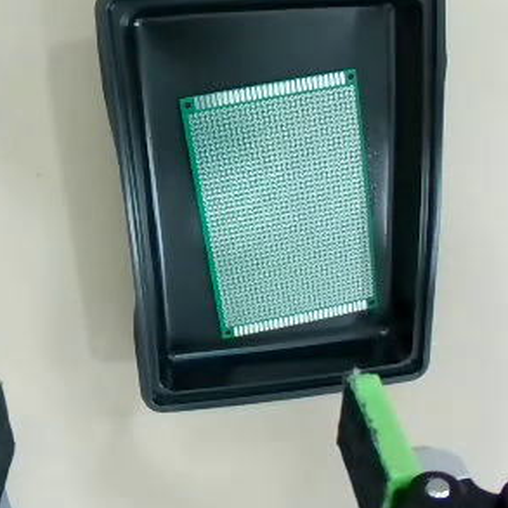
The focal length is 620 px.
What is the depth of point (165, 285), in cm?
29.1
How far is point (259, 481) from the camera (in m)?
0.336
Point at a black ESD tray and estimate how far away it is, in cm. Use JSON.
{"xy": [177, 37], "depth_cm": 25.8}
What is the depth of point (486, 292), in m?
0.307
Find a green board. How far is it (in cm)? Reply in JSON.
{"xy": [276, 148], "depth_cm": 27.5}
